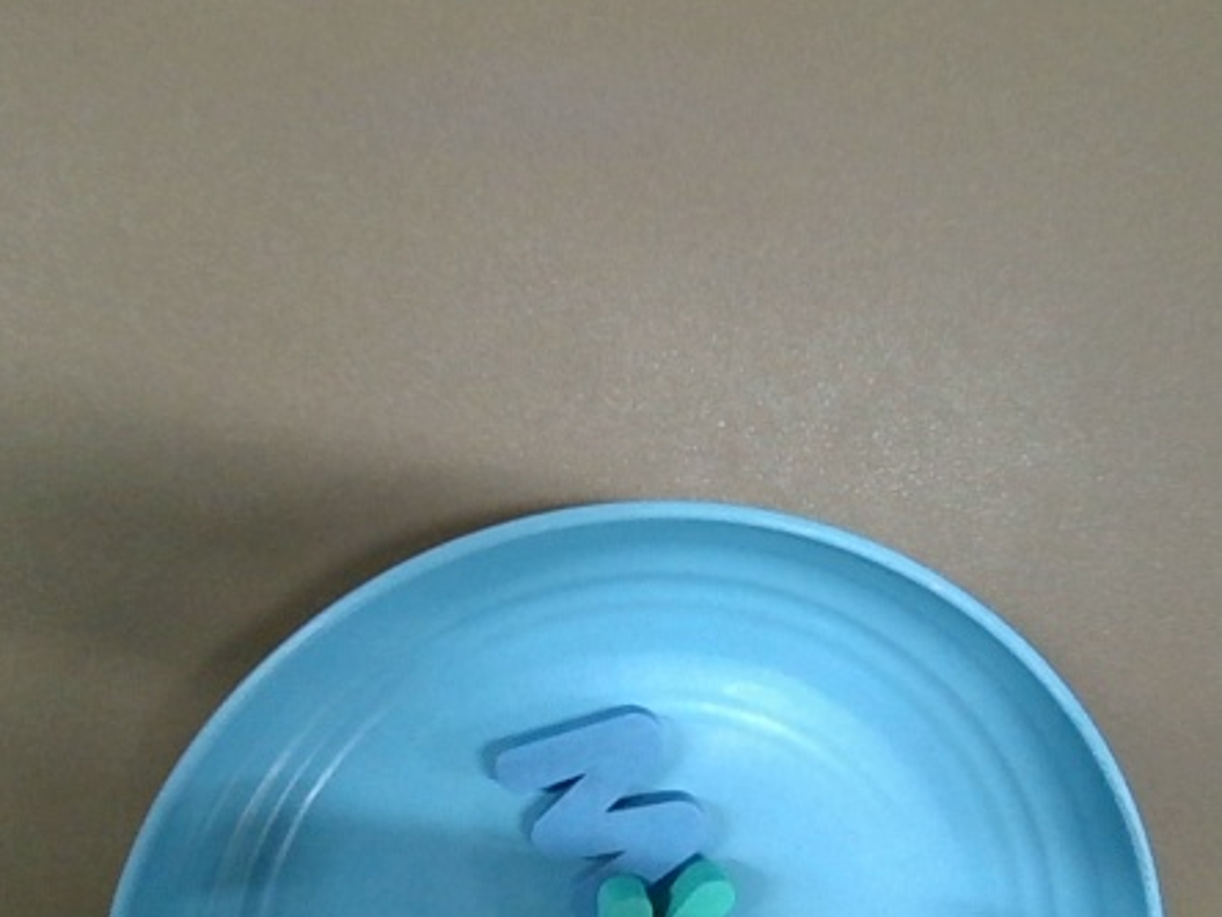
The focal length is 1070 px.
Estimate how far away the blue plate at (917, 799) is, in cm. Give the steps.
Physical size ≈ 18.7 cm
Opposite edges: (119, 888), (1154, 888)
Apparent size = 1154 - 119 = 1035 px
Distance from the camera = focal length × physical size / apparent size = 1070 × 18.7 / 1035 = 19.3 cm
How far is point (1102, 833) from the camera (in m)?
0.206
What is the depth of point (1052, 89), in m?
0.209
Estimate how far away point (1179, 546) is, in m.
0.225
